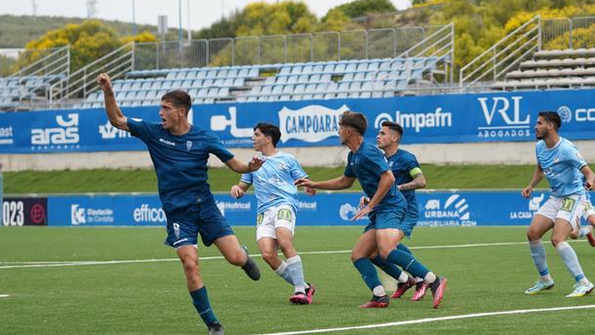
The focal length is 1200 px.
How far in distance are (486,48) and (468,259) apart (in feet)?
130

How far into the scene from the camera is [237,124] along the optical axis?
1883 inches

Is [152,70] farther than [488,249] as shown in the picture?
Yes

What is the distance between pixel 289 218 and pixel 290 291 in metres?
1.16

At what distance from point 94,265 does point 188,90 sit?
3237 cm

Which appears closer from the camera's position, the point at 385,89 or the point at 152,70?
the point at 385,89

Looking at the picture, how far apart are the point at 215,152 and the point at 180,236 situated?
2.65 ft

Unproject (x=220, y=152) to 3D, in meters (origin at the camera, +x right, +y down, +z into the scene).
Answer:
(-0.69, -0.13, 10.76)

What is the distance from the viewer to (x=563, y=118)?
41504mm

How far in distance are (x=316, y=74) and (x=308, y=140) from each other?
4.24 metres

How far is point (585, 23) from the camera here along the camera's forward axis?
154ft

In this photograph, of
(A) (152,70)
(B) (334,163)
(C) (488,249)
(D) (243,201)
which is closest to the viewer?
(C) (488,249)

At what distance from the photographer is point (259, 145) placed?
47.3 feet

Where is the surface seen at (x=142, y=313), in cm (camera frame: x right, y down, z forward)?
(-163, 153, 1256)

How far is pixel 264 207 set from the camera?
14.8 m

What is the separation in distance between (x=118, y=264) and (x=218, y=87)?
3122 cm

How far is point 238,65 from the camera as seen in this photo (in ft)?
176

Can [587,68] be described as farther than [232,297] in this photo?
Yes

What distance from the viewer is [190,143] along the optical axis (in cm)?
1076

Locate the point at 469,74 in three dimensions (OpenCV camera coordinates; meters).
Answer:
(6.98, -3.78, 48.93)

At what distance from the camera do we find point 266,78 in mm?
52084

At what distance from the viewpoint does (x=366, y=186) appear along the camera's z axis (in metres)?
13.1

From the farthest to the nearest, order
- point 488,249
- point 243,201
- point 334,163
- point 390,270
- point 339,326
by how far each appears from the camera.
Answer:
point 334,163
point 243,201
point 488,249
point 390,270
point 339,326
